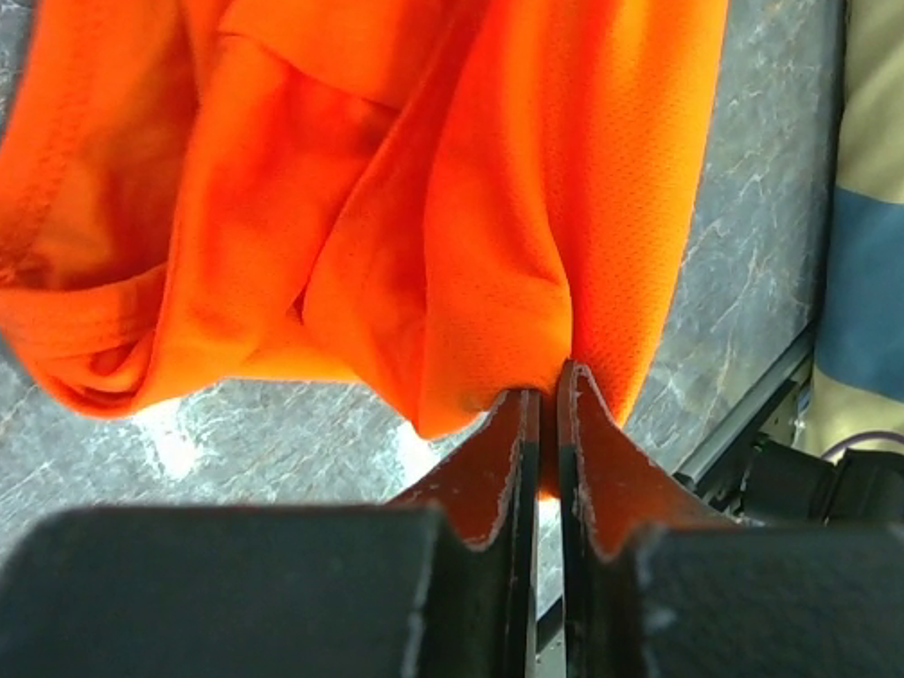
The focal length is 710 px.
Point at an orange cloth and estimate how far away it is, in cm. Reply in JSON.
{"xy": [381, 135], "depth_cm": 18.5}
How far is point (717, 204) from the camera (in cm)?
43.2
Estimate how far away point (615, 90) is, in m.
0.136
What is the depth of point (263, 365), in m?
0.197
